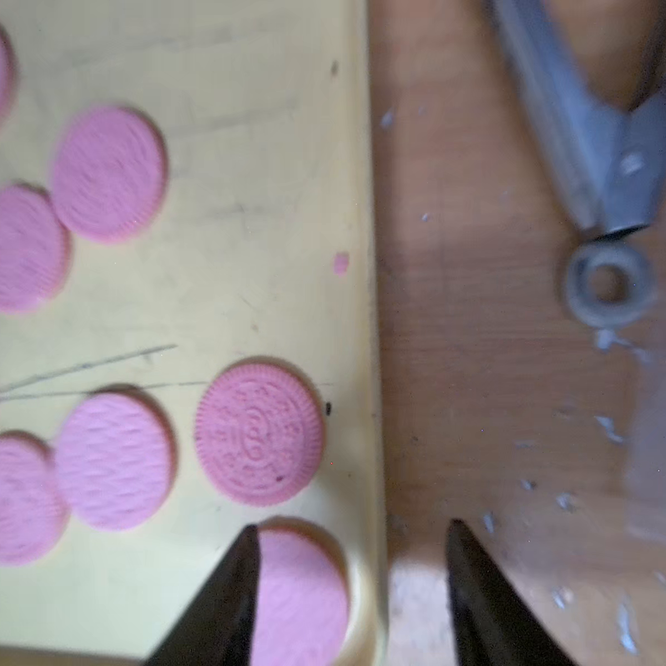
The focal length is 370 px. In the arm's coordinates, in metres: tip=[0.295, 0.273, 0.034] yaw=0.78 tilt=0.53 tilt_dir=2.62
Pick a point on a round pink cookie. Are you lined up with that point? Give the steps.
Round pink cookie: pixel (258, 428)
Going straight down, the gripper lands at: (357, 507)
Gap right in the image: about -0.032 m
Gap up in the image: about 0.022 m
Image right, in the arm's axes = (cos(yaw), sin(yaw)) = (cos(0.78), sin(0.78)) = (0.711, 0.703)
Image up, in the arm's axes = (-sin(yaw), cos(yaw)) = (-0.703, 0.711)
Move = gap right * image right + gap up * image up = -0.032 * (0.711, 0.703) + 0.022 * (-0.703, 0.711) = (-0.038, -0.007) m
New position = tip + move = (0.295, 0.273) + (-0.038, -0.007) = (0.257, 0.266) m
Distance to move = sqrt((-0.038)^2 + (-0.007)^2) = 0.039 m
Lined up (within 0.02 m)? 0.039 >= 0.02, so no
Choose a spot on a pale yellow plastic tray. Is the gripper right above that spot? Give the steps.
Pale yellow plastic tray: pixel (247, 77)
Going straight down, the gripper lands at: (357, 507)
Gap right in the image: about -0.037 m
Gap up in the image: about 0.129 m
Image right, in the arm's axes = (cos(yaw), sin(yaw)) = (cos(0.78), sin(0.78)) = (0.711, 0.703)
Image up, in the arm's axes = (-sin(yaw), cos(yaw)) = (-0.703, 0.711)
Move = gap right * image right + gap up * image up = -0.037 * (0.711, 0.703) + 0.129 * (-0.703, 0.711) = (-0.117, 0.066) m
New position = tip + move = (0.295, 0.273) + (-0.117, 0.066) = (0.178, 0.339) m
Distance to move = sqrt((-0.117)^2 + 0.066^2) = 0.134 m
Lined up (within 0.02 m)? 0.134 >= 0.02, so no
